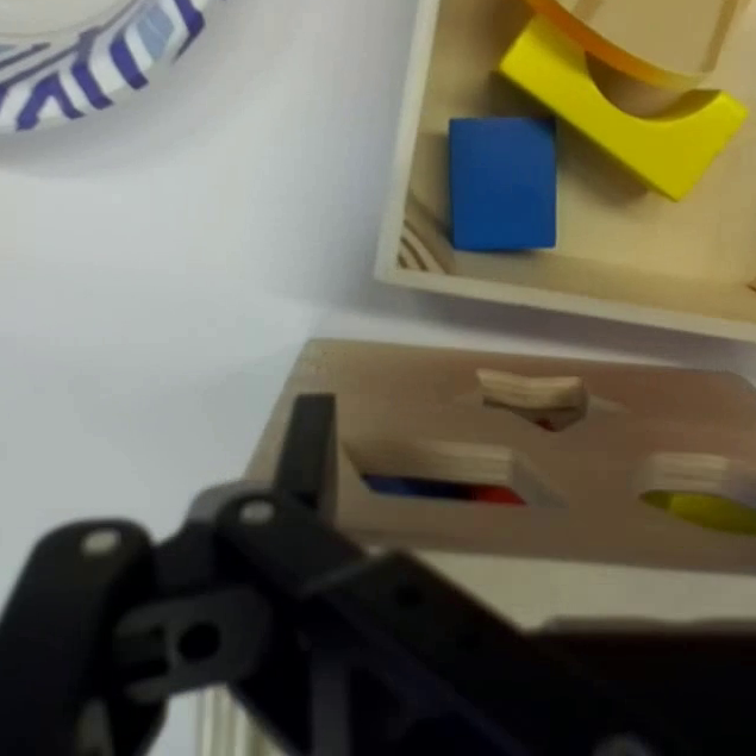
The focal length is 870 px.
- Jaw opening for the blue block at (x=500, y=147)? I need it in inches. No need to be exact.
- Approximately 1 in.
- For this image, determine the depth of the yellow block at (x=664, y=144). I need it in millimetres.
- Depth: 226 mm.
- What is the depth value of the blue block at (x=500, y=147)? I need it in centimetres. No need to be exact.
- That's 24 cm.
